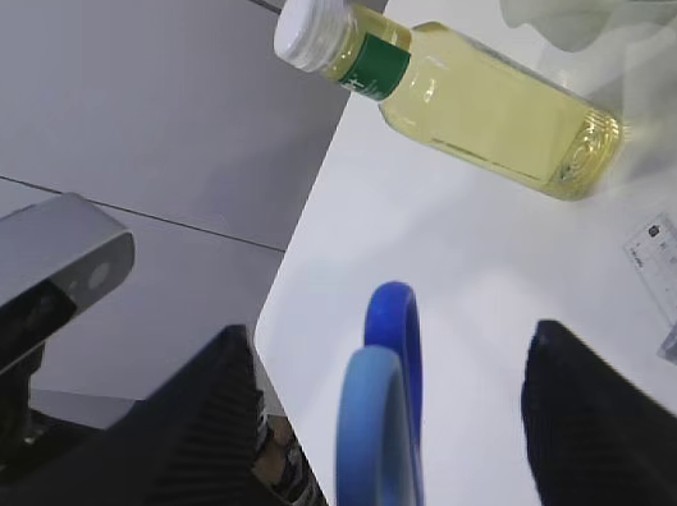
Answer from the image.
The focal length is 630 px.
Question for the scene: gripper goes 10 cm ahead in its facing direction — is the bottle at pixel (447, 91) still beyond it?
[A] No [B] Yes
[B] Yes
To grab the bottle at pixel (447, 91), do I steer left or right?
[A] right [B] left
[A] right
